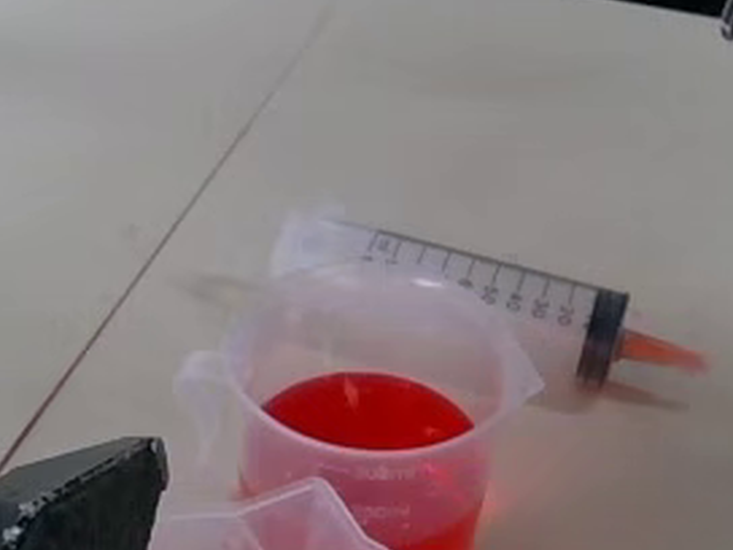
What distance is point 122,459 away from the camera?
9.3 centimetres

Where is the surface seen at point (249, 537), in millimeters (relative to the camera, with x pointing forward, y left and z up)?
(205, 23, -51)

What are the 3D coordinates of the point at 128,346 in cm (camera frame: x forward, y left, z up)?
(39.5, 8.7, -2.7)

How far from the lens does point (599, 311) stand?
1.243 feet

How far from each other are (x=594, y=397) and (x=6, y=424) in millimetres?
205

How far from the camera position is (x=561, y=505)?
1.129ft

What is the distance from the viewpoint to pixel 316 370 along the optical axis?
31.0 centimetres

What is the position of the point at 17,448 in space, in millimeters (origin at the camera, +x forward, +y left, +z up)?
(349, 114, -57)

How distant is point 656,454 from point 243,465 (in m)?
0.163

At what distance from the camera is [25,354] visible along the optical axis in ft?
1.269

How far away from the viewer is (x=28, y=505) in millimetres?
76

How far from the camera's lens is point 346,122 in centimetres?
54.9

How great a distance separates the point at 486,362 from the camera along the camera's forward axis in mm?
290

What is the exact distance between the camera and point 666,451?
0.367 meters

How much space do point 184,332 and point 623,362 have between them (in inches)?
6.57
